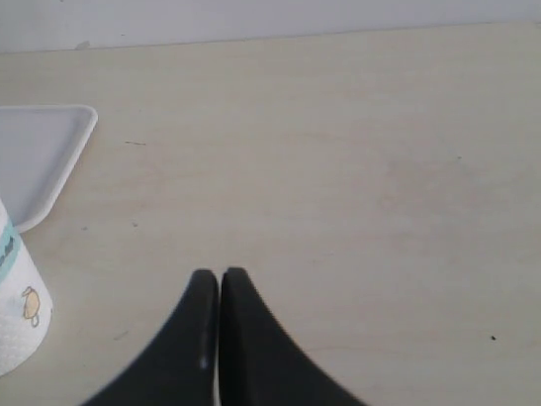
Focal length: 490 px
Forward gap along the tool axis between gripper tips and the tray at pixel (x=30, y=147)? Tell me briefly. About 35 centimetres, forward only.
L/R offset to the tray from the tips? Tell me briefly. 18 centimetres left, approximately.
